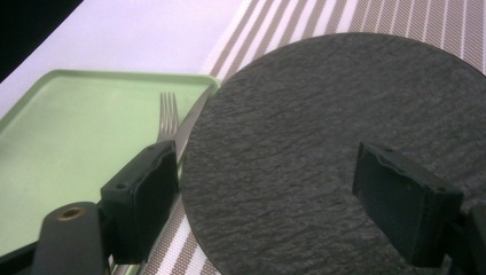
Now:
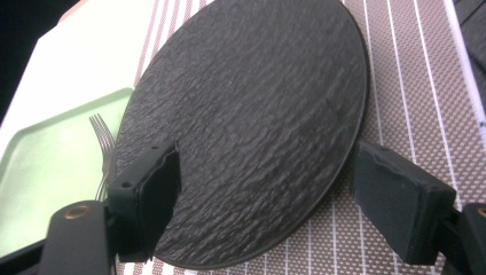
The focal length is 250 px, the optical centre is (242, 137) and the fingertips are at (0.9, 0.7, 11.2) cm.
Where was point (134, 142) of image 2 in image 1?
[210, 139]
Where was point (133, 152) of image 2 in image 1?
[207, 150]
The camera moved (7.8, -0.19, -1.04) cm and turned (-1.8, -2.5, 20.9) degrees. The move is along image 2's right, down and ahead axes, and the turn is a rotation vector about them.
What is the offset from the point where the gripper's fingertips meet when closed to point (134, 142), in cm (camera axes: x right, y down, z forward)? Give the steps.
Same point in image 1: (210, 139)
Lens distortion: small
Without the rotation = (210, 139) rotated by (1.8, 2.5, -20.9) degrees = (222, 141)
Parallax in x = 222 - 134 = 88 px
Pixels from centre = 222 - 242 = -20 px
Depth = (focal length · move right - pixels from centre · move ahead) / parallax = (250 · 7.8 - (-20) · (-1.04)) / 88 = (1950 - 20.8) / 88 = 1929.2 / 88 = 21.9 cm
Right of the camera = (x - centre x) · depth / focal length = (134 - 242) · 21.9 / 250 = -9.5 cm
Down from the camera = (y - centre y) · depth / focal length = (142 - 137) · 21.9 / 250 = 0.4 cm
Offset = (right, down, depth) - fingertips = (-9.5, 0.4, 21.9) - (0.9, 0.7, 11.2) = (-10.4, -0.3, 10.7) cm
Would the fingertips close on that exact spot? no
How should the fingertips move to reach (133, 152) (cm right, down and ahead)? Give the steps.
Same point in image 1: (207, 150)
Lens distortion: small
Without the rotation = (207, 150) rotated by (1.8, 2.5, -20.9) degrees = (223, 152)
Parallax in x = 223 - 133 = 90 px
Pixels from centre = 223 - 242 = -19 px
Depth = (focal length · move right - pixels from centre · move ahead) / parallax = (250 · 7.8 - (-19) · (-1.04)) / 90 = (1950 - 19.76) / 90 = 1930.24 / 90 = 21.4 cm
Right of the camera = (x - centre x) · depth / focal length = (133 - 242) · 21.4 / 250 = -9.3 cm
Down from the camera = (y - centre y) · depth / focal length = (152 - 137) · 21.4 / 250 = 1.3 cm
Offset = (right, down, depth) - fingertips = (-9.3, 1.3, 21.4) - (0.9, 0.7, 11.2) = (-10.2, 0.6, 10.2) cm
Would the fingertips close on that exact spot? no
